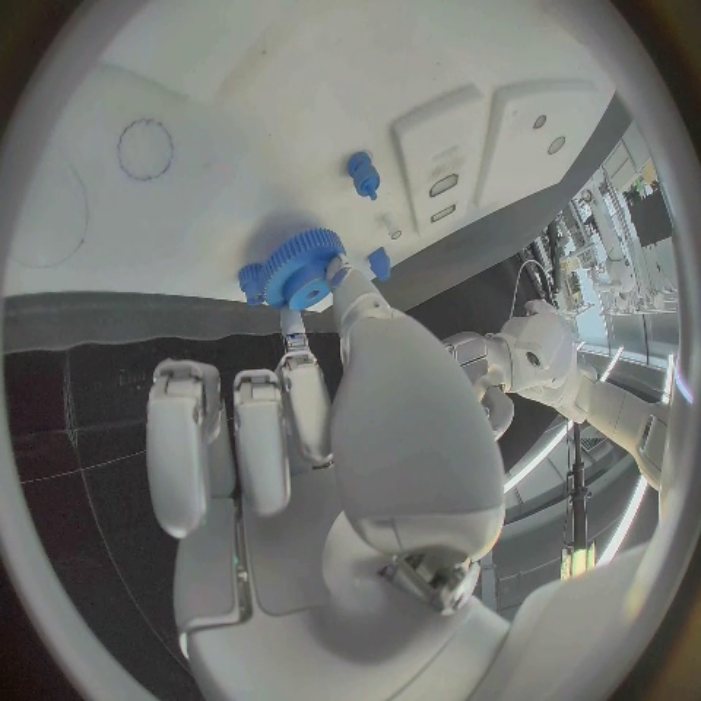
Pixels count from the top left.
The point at x=275, y=234 sits 4.7 inches from the camera.
The camera is separated from the point at x=218, y=192 by 2.9 inches.
Weighing the point at x=462, y=164 against the point at x=397, y=263 for camera distance, the nearer is the point at x=462, y=164.
Along the camera's viewing axis, the point at x=450, y=193 is 4.9 inches out.
